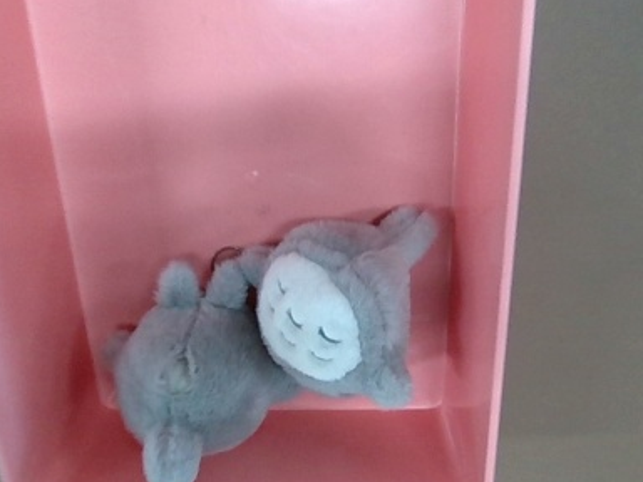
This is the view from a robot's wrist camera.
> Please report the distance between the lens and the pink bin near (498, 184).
27.5 cm
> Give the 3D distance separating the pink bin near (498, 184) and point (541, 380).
17.1 cm
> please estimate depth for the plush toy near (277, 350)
32.7 cm
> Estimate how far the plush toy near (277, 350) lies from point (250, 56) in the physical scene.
15.0 cm
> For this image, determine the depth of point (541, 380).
39.1 cm
